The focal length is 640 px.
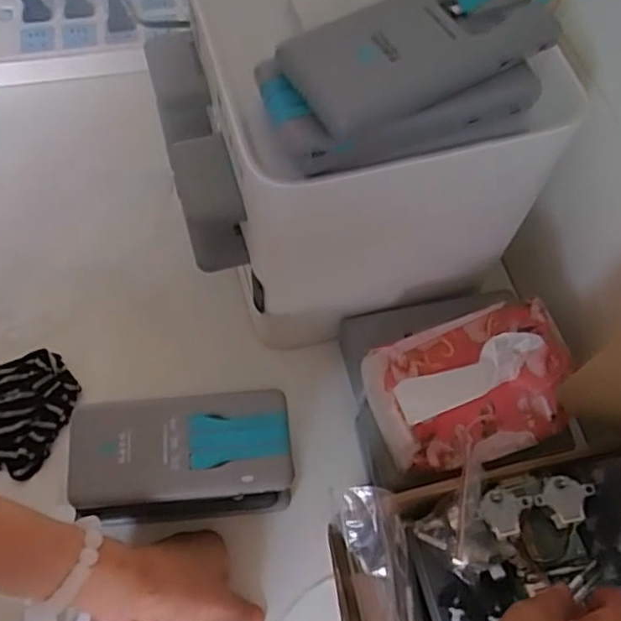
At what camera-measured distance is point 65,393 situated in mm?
503

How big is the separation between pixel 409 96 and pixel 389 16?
0.163 ft

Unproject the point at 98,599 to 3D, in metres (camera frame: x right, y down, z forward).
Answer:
(-0.125, 0.171, 0.373)

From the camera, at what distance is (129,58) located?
0.664 m

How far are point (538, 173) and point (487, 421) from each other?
0.167m

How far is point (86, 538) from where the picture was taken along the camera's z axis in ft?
1.164

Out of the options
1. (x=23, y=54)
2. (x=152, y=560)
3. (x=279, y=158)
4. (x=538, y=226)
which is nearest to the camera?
(x=279, y=158)

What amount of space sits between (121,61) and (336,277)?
379 mm

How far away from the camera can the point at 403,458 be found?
0.434 metres

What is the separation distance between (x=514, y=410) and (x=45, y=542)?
1.004 feet

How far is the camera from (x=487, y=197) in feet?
1.379

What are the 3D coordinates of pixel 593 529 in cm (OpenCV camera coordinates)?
(17.9, 13.9, 41.4)

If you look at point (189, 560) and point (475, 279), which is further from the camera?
point (475, 279)

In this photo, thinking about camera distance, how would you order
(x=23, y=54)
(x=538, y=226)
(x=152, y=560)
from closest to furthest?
(x=152, y=560) < (x=538, y=226) < (x=23, y=54)

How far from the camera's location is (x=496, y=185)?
407 mm

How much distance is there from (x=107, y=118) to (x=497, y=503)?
0.547 meters

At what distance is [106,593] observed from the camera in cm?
36.8

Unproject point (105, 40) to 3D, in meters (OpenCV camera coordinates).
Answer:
(-0.212, -0.278, 0.660)

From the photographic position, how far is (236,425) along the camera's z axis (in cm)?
42.2

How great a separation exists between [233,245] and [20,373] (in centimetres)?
22.3

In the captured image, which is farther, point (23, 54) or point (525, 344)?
point (23, 54)

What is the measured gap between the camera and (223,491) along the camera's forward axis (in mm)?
405

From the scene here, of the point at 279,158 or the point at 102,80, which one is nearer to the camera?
the point at 279,158
